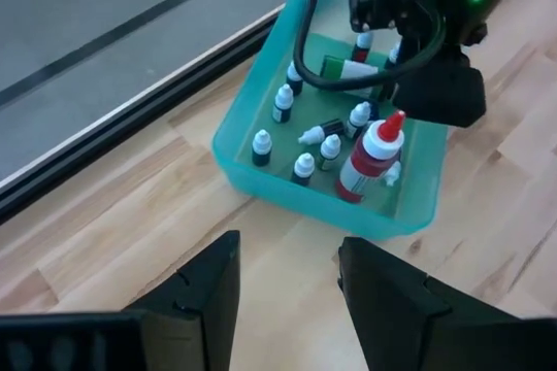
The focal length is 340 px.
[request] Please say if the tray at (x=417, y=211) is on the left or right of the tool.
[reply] right
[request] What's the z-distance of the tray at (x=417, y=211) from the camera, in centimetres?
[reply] 28.1
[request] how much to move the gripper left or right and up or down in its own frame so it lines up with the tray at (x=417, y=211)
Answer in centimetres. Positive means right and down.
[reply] [11.9, 5.9]
